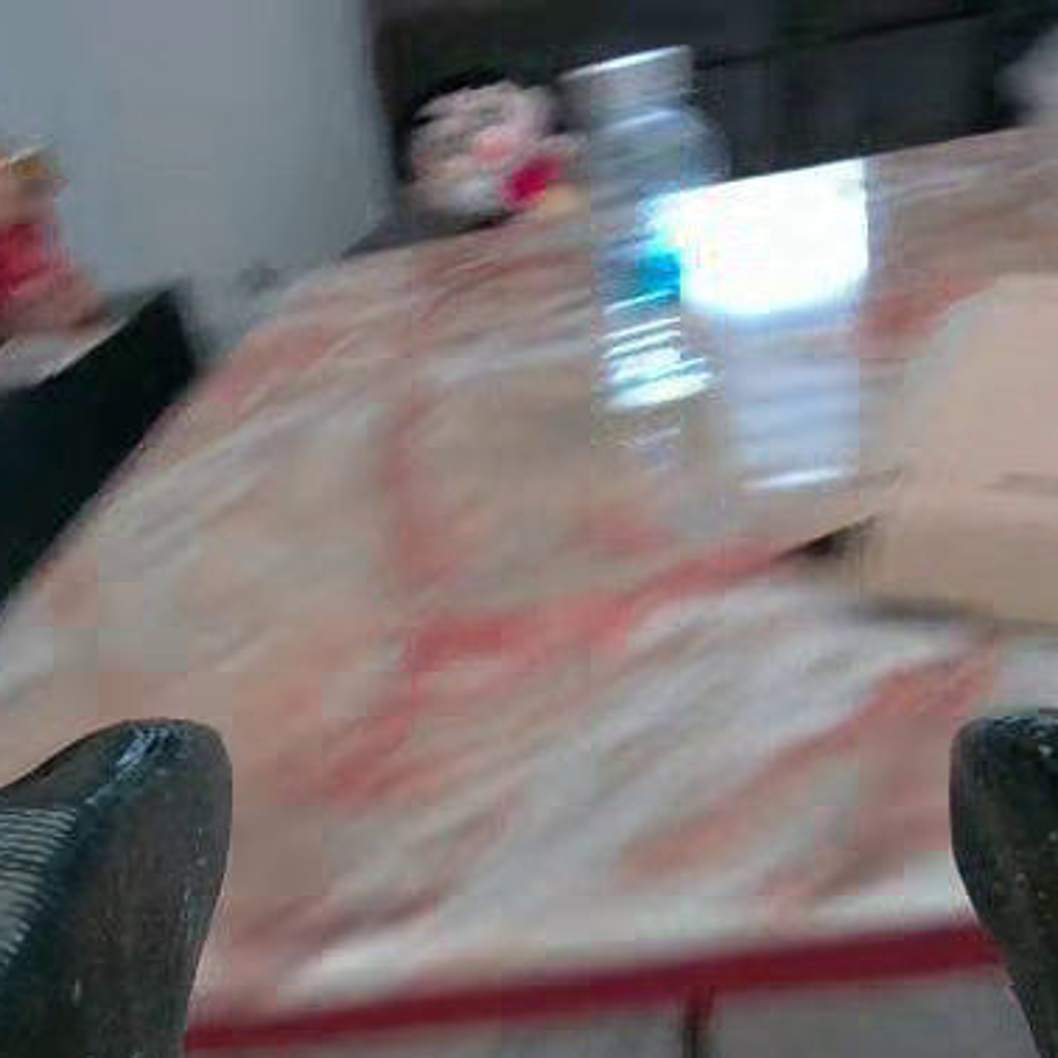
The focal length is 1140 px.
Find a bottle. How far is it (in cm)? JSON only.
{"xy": [633, 244], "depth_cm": 47.0}
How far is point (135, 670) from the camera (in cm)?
37.9
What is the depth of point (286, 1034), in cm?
23.3
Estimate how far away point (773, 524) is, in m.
0.38
